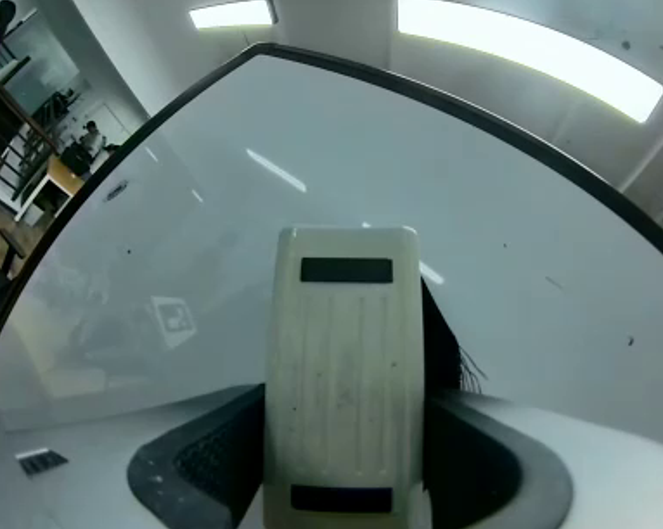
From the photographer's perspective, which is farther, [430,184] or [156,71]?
[156,71]

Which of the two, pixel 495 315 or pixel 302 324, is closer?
pixel 302 324

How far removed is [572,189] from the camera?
138 millimetres

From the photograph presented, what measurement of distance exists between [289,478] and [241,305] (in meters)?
0.09

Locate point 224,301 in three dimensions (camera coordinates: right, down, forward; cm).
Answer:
(-5.9, 2.1, 13.9)

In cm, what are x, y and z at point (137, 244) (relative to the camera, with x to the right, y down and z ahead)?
(-13.7, -1.4, 16.1)

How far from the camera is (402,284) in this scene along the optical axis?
0.303ft

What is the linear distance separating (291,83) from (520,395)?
0.28 metres

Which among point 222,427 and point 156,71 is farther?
point 156,71

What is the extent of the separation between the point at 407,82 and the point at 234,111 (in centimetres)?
14.9

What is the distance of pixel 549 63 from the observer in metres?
0.71

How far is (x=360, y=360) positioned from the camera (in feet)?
0.28

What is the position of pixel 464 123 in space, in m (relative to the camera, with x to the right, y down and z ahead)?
(0.098, -0.105, 0.167)

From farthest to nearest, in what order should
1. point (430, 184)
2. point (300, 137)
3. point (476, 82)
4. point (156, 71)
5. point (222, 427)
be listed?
1. point (156, 71)
2. point (476, 82)
3. point (300, 137)
4. point (430, 184)
5. point (222, 427)

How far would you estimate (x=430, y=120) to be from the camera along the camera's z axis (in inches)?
6.74

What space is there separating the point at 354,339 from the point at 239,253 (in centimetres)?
9.2

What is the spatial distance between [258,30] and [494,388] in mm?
3961

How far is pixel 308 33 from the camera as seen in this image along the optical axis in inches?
89.38

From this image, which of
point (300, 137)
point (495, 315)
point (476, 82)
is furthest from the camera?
point (476, 82)

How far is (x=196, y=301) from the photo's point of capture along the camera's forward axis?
0.462ft

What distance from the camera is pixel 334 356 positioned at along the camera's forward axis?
0.09 m

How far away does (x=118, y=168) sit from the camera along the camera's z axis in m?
0.20
